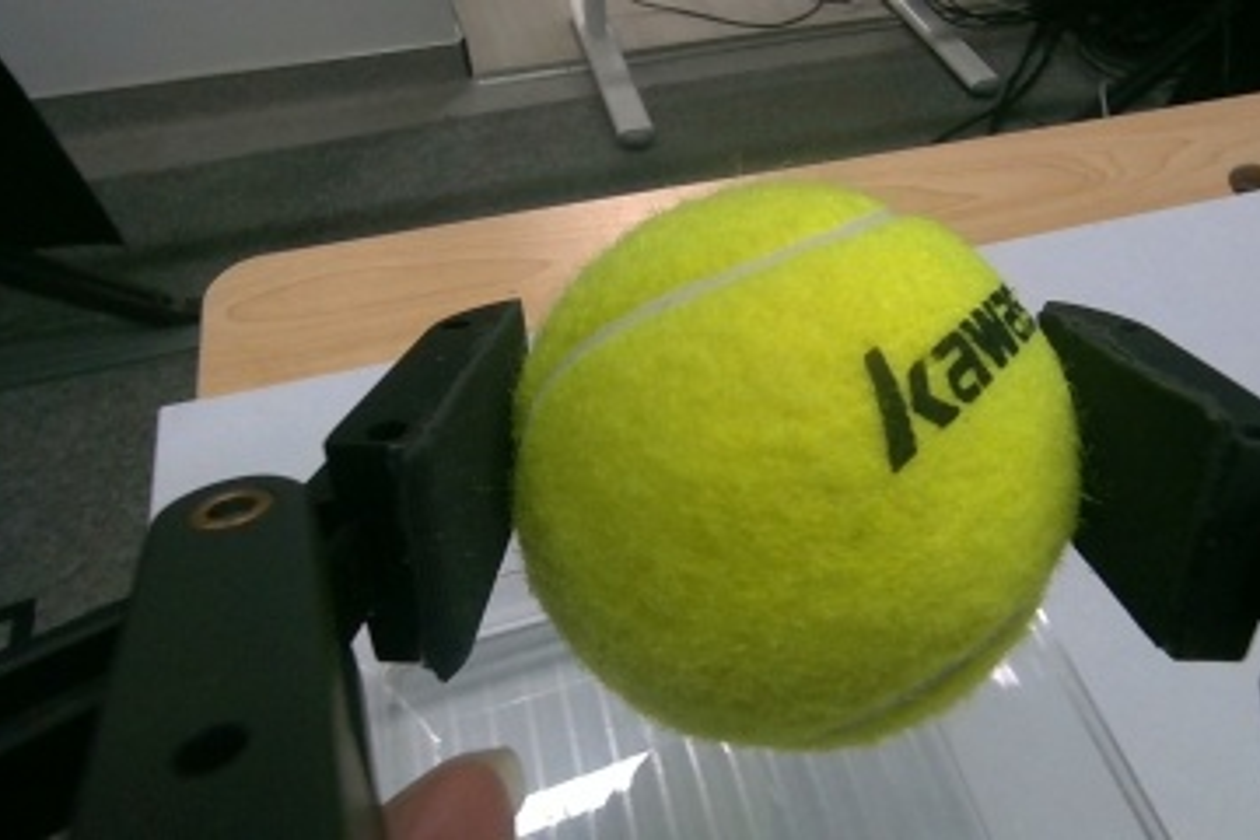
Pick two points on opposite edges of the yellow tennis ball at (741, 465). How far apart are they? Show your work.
Real span ≈ 6.8 cm
Edges: (519, 465), (1079, 465)
Span in the image = 1079 - 519 = 560 px
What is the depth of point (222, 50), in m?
1.50
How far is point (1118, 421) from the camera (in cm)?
9.3
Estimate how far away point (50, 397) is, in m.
1.08
